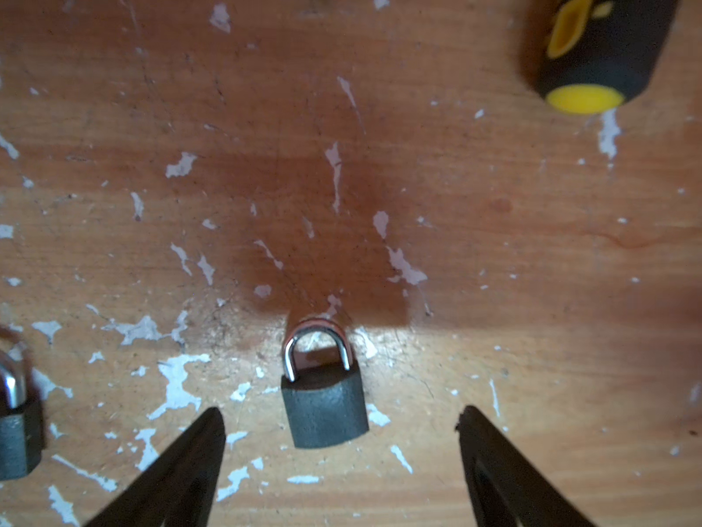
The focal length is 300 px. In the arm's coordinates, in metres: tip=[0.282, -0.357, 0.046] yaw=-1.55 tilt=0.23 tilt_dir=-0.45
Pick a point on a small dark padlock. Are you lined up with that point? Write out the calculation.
Small dark padlock: pixel (322, 390)
Going straight down, the gripper lands at: (331, 378)
Offset right in the picture: about -0.003 m
Offset up in the picture: about -0.003 m
Picture right, in the arm's axes = (cos(yaw), sin(yaw)) = (cos(-1.55), sin(-1.55)) = (0.021, -1.000)
Picture up, in the arm's axes = (-sin(yaw), cos(yaw)) = (1.000, 0.021)
Move = offset right * picture right + offset up * picture up = -0.003 * (0.021, -1.000) + (-0.003) * (1.000, 0.021) = (-0.003, 0.003) m
New position = tip + move = (0.282, -0.357) + (-0.003, 0.003) = (0.279, -0.354) m
Length of the move = sqrt((-0.003)^2 + 0.003^2) = 0.004 m
Lined up (within 0.02 m)? 0.004 < 0.02, so yes
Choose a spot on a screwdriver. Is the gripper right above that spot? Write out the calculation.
Screwdriver: pixel (606, 39)
Going straight down, the gripper lands at: (331, 378)
Offset right in the picture: about 0.073 m
Offset up in the picture: about 0.105 m
Picture right, in the arm's axes = (cos(yaw), sin(yaw)) = (cos(-1.55), sin(-1.55)) = (0.021, -1.000)
Picture up, in the arm's axes = (-sin(yaw), cos(yaw)) = (1.000, 0.021)
Move = offset right * picture right + offset up * picture up = 0.073 * (0.021, -1.000) + 0.105 * (1.000, 0.021) = (0.107, -0.071) m
New position = tip + move = (0.282, -0.357) + (0.107, -0.071) = (0.389, -0.428) m
Length of the move = sqrt(0.107^2 + (-0.071)^2) = 0.128 m
Lined up (within 0.02 m)? 0.128 >= 0.02, so no
